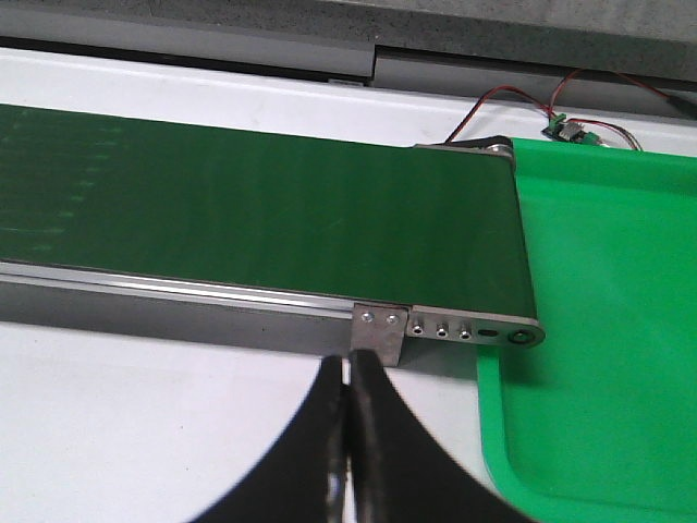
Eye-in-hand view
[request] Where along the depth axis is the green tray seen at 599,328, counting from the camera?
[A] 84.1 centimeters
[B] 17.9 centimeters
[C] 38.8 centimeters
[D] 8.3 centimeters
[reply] [C] 38.8 centimeters
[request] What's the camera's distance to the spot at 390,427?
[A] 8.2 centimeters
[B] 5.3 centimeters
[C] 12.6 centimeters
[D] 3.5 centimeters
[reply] [A] 8.2 centimeters
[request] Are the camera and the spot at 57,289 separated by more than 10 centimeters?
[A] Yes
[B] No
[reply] [A] Yes
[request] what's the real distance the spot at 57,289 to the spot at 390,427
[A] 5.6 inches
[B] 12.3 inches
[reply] [B] 12.3 inches
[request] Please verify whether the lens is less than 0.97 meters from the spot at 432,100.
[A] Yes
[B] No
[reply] [A] Yes
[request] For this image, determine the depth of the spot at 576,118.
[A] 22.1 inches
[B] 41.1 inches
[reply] [A] 22.1 inches
